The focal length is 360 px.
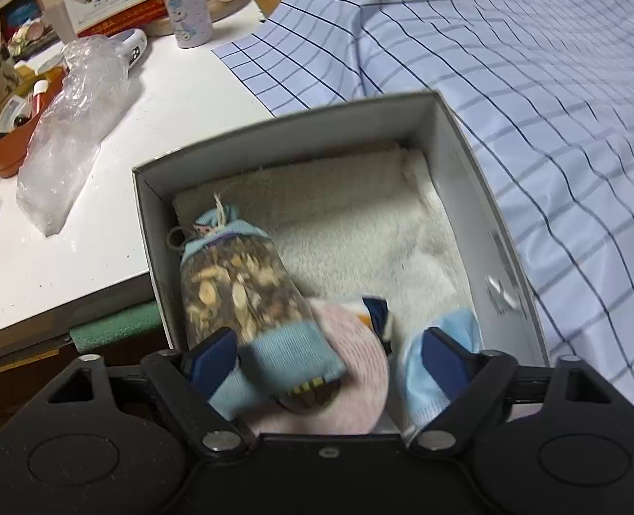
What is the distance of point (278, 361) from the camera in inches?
6.27

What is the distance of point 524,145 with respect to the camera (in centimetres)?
22.9

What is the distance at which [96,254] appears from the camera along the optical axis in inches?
11.95

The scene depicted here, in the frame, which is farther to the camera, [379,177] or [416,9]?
[416,9]

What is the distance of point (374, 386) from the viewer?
177 mm

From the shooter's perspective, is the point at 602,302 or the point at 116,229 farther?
the point at 116,229

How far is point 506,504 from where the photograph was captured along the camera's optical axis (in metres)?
0.041

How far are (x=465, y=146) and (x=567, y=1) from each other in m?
0.625

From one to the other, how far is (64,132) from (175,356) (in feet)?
1.290

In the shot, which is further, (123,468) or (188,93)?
(188,93)

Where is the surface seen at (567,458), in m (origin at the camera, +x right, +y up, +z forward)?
(0.045, -0.037, 0.047)

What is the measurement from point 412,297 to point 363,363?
0.096 meters

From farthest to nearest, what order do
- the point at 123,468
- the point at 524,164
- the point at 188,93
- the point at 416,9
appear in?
the point at 188,93
the point at 416,9
the point at 524,164
the point at 123,468

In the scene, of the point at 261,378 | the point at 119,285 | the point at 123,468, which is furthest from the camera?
the point at 119,285

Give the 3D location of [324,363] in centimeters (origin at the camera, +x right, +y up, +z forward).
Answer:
(0.3, -4.8, 16.0)

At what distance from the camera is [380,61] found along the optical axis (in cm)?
31.6

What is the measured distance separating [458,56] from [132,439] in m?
0.362

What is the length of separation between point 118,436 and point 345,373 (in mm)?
138

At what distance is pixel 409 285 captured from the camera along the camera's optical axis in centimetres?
26.2

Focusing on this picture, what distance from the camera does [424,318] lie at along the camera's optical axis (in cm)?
25.7

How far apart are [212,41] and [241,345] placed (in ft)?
1.621

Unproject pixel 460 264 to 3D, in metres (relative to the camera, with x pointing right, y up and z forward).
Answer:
(0.105, -0.005, 0.253)

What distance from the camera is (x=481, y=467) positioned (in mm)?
50
